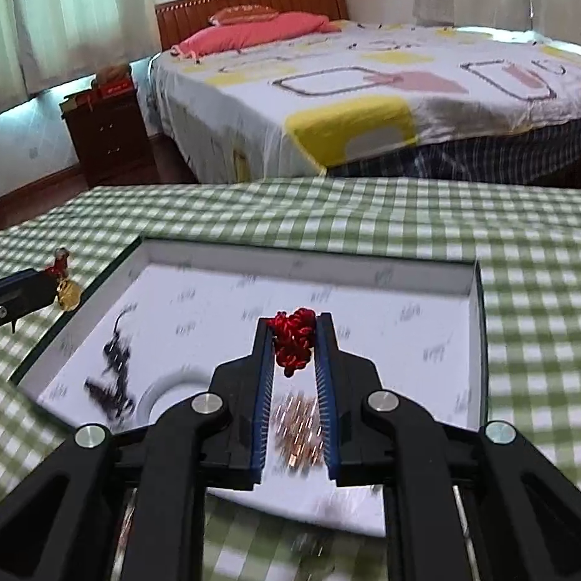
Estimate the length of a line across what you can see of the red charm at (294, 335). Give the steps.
Real span ≈ 1.9 cm
Edge pixels: (291, 314), (301, 369)
Span in pixels = √((301 - 291)² + (369 - 314)²) = 56 px
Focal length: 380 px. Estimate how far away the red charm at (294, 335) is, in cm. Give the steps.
Depth = focal length × real span / span in pixels = 380 × 1.9 / 56 = 12.9 cm
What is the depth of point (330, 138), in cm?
55.1
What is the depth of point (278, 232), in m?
0.406
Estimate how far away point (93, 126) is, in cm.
189.6
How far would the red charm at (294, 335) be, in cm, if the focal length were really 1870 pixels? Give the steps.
Depth = focal length × real span / span in pixels = 1870 × 1.9 / 56 = 63.4 cm
